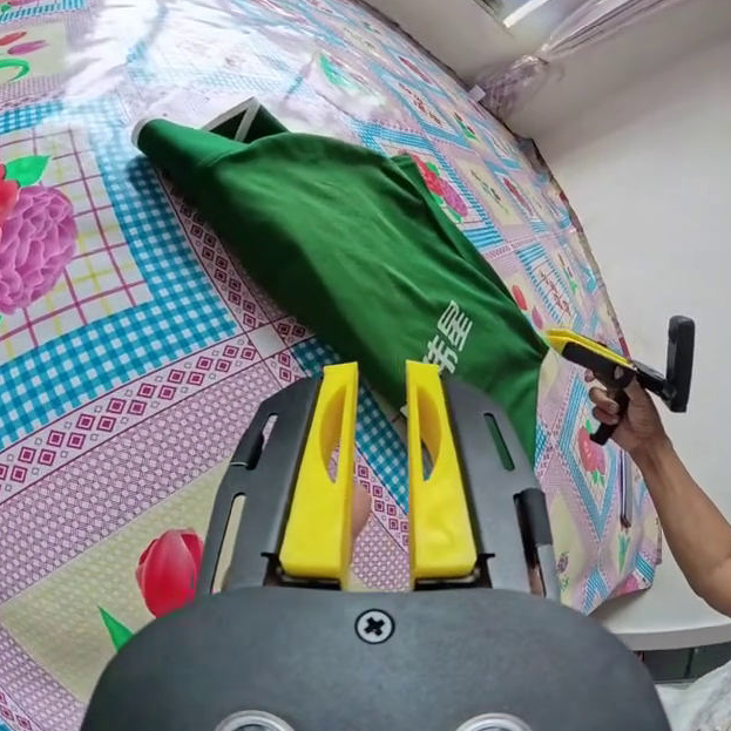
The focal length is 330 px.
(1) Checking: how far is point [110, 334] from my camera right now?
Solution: 17.5cm
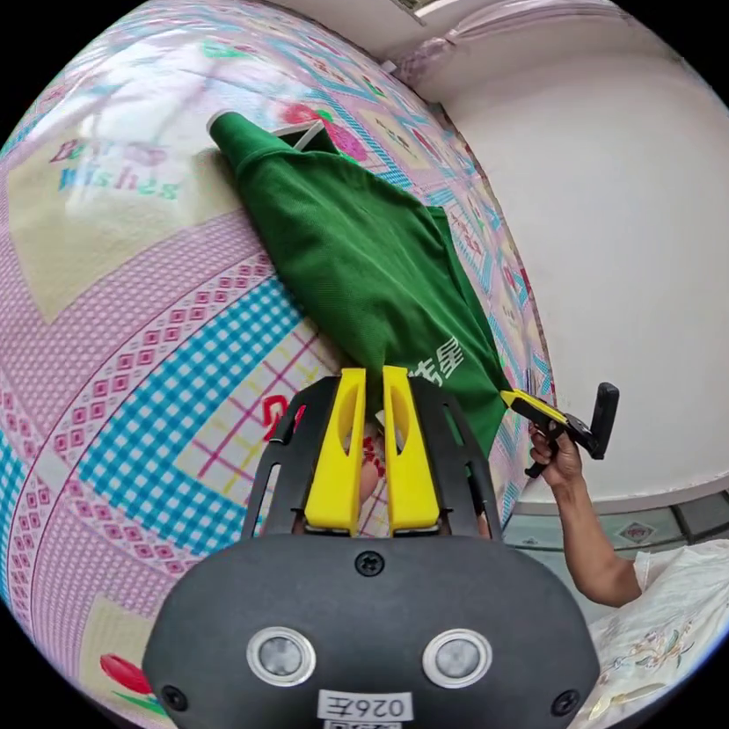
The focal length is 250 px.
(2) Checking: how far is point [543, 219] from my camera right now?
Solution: 86.0cm
